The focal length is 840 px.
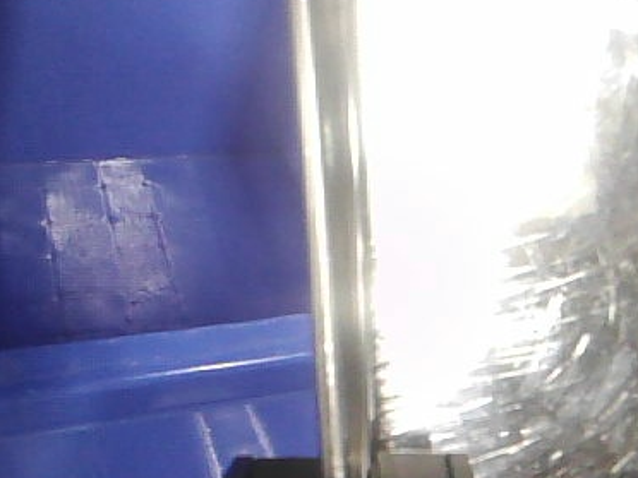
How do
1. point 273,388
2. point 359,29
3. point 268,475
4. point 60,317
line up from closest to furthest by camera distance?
point 268,475
point 359,29
point 273,388
point 60,317

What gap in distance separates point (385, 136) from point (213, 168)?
0.421m

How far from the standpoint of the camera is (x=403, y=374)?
146 millimetres

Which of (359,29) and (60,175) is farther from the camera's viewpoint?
(60,175)

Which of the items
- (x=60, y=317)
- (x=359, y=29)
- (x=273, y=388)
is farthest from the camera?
(x=60, y=317)

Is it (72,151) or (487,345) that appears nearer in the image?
(487,345)

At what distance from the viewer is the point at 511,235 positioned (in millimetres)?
161

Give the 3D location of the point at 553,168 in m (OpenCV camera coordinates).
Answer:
(0.045, -0.013, 0.163)

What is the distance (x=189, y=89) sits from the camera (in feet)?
1.670

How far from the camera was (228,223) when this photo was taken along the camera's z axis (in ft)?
1.725

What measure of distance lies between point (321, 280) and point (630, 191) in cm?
7.8

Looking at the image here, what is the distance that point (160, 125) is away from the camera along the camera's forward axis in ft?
1.728

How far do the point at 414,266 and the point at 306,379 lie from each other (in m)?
0.132

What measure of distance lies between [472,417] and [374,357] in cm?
2.7

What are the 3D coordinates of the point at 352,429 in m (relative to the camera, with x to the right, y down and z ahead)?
(0.005, 0.027, 0.121)

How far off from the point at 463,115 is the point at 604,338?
6.0 centimetres

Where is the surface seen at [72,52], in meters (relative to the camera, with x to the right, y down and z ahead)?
(-0.132, -0.101, 0.465)

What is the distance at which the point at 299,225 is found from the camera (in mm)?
536

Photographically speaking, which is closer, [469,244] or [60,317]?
[469,244]

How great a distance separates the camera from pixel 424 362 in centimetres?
14.9

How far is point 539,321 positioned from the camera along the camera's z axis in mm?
167

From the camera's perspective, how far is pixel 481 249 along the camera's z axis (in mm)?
157

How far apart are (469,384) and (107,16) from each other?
0.360 meters
